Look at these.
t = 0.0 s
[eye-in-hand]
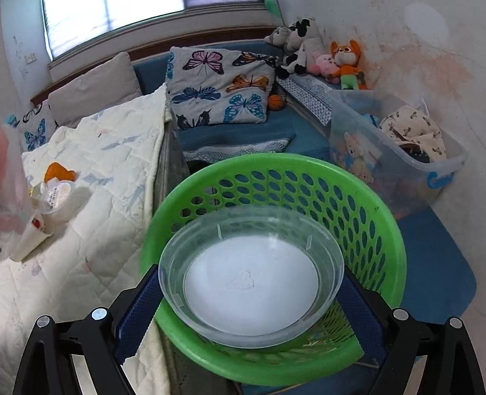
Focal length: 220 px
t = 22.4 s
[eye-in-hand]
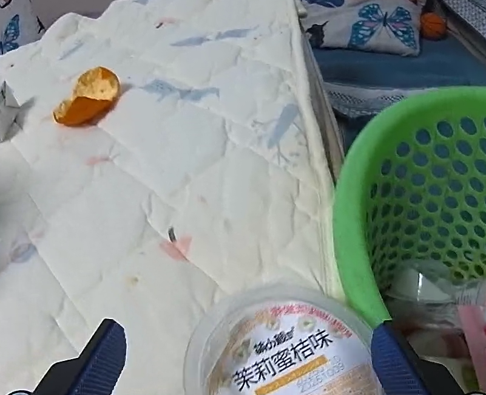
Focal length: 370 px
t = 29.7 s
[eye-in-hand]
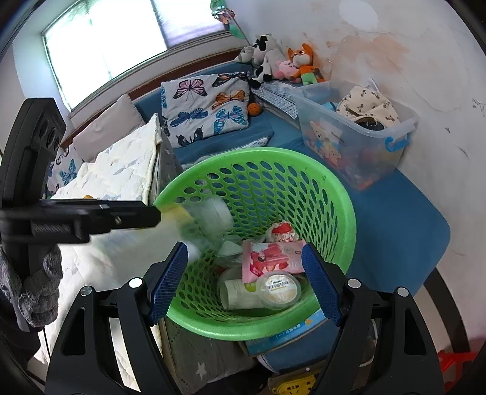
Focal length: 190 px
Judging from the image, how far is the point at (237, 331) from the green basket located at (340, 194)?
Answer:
approximately 18.1 cm
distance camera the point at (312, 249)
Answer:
approximately 10.1 cm
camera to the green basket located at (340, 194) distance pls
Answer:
approximately 20.0 cm
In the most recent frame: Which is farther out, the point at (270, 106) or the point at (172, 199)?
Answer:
the point at (270, 106)
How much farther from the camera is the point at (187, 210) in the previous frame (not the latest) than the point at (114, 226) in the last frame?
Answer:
10.1 cm
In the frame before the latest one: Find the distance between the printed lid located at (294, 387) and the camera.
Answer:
approximately 12.8 cm
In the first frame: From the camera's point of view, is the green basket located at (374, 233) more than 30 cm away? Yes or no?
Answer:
no
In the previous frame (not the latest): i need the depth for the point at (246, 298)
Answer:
approximately 15.5 cm
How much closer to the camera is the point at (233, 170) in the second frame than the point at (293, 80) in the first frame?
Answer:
82.3 cm
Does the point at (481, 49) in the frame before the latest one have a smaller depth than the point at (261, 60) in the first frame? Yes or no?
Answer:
yes
